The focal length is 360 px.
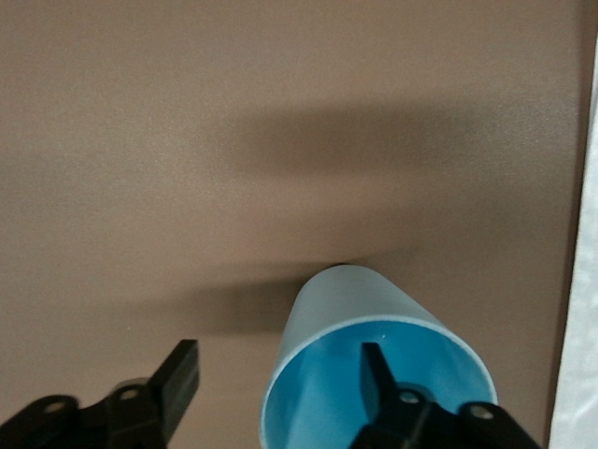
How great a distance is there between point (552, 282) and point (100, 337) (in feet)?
0.810

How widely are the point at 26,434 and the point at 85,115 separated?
139 mm

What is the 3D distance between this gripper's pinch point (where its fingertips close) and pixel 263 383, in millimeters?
48

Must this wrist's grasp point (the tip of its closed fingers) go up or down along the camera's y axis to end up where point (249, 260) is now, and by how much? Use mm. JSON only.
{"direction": "up", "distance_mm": 46}

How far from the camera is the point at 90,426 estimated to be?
0.103 m

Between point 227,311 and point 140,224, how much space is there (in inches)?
2.53

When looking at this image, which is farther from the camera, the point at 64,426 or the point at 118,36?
the point at 118,36

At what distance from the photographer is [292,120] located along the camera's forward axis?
174mm

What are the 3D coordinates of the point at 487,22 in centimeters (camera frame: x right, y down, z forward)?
(8.6, -9.5, 16.6)

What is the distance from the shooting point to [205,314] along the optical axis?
7.67 inches

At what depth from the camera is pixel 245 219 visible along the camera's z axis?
0.184 metres

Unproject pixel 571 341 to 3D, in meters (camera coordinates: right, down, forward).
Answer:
(0.149, 0.062, 0.198)

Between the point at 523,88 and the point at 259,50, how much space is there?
0.417 feet

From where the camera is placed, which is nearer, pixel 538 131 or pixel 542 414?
pixel 538 131

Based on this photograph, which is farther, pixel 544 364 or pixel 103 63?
pixel 544 364

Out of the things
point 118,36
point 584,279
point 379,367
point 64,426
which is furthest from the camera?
point 584,279

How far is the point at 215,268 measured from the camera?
190mm

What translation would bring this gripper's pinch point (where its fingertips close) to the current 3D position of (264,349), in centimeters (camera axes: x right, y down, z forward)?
(-1.0, 0.4, 3.5)

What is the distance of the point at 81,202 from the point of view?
18.2cm

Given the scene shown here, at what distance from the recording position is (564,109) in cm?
17.4

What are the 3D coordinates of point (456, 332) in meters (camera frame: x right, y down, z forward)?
(0.085, 0.057, 0.198)

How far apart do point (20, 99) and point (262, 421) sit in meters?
0.182

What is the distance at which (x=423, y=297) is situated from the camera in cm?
19.3

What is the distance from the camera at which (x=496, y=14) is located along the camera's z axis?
0.165 metres

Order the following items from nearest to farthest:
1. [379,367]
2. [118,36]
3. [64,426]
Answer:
[64,426]
[379,367]
[118,36]

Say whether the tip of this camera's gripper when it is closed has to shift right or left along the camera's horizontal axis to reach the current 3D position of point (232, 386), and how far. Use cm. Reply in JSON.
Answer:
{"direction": "left", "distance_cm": 2.9}

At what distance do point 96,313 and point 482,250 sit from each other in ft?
0.684
